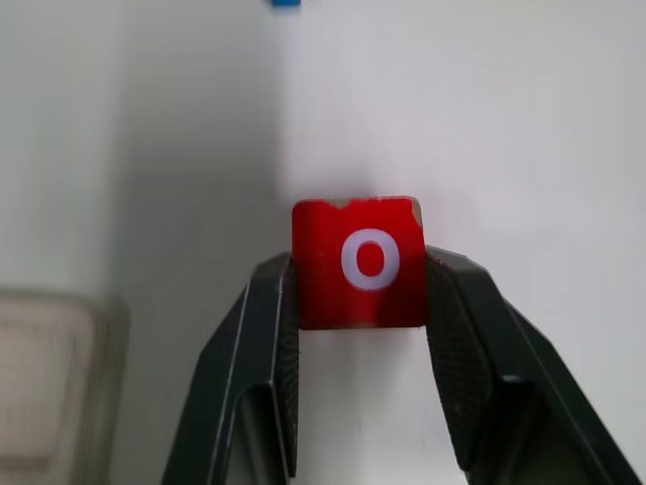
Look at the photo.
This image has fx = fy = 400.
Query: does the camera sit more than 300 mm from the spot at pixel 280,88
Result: No.
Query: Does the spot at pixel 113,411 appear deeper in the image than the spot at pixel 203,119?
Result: No.
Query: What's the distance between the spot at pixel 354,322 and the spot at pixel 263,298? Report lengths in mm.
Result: Approximately 27 mm.
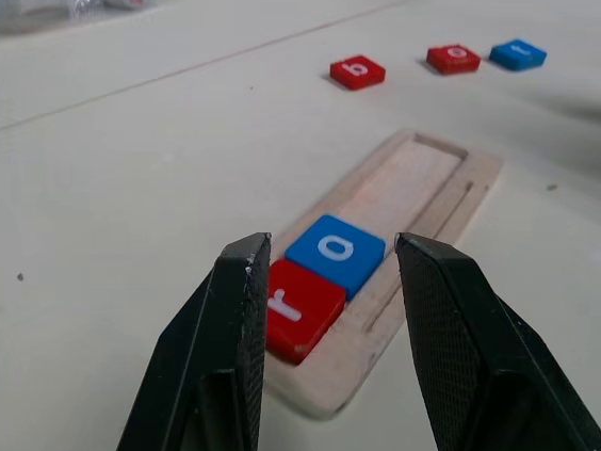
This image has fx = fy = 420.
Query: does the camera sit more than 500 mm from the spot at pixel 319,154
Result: No.
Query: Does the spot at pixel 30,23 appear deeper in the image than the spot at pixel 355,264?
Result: Yes.
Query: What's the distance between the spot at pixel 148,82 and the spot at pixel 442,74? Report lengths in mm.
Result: Approximately 216 mm.
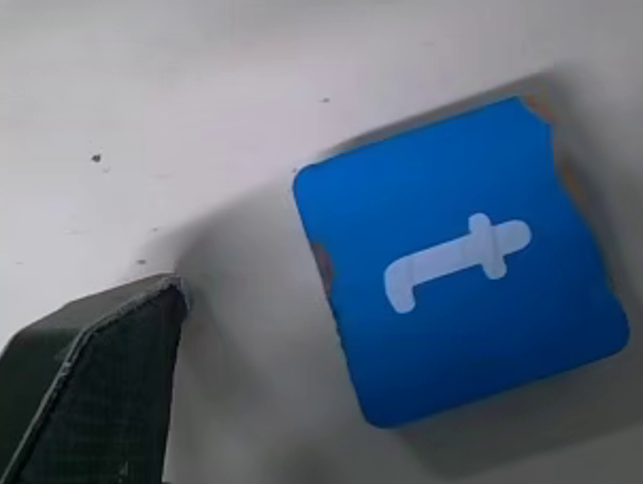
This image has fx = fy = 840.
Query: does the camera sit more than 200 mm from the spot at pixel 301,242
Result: No.
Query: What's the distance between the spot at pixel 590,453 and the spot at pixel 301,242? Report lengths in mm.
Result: Approximately 45 mm.
